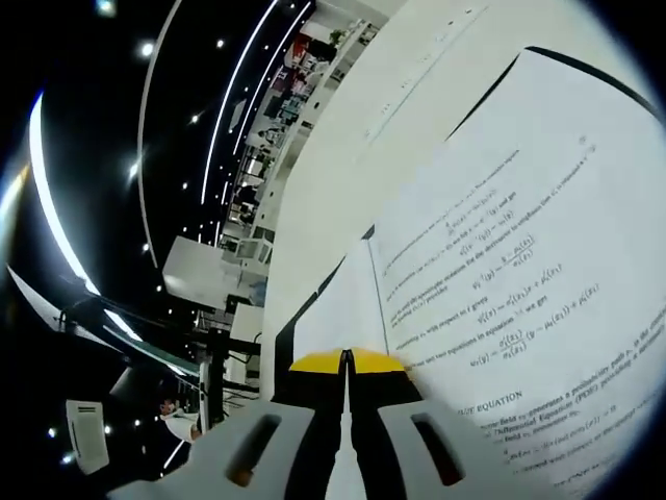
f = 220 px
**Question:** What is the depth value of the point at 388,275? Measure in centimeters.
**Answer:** 12.8 centimeters

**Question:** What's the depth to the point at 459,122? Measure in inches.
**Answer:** 4.3 inches

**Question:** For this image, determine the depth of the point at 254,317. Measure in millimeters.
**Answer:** 1633 millimeters

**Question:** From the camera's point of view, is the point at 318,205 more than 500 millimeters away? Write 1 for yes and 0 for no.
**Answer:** 0

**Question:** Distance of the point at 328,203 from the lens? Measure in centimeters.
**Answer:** 29.8 centimeters

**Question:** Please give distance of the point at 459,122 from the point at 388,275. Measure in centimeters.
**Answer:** 11.2 centimeters

